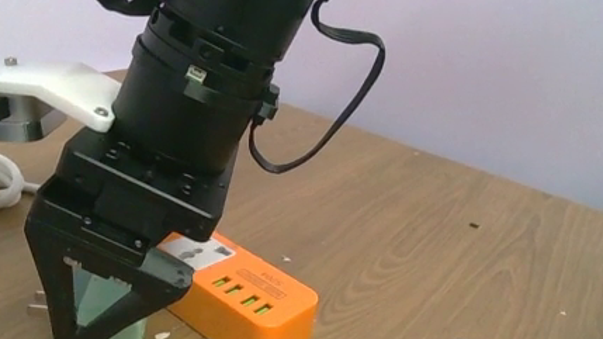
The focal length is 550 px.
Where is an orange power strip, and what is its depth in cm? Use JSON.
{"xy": [243, 305], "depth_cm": 29.0}
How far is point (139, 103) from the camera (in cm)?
22.1
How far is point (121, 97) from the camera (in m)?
0.229
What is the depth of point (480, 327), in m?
0.358
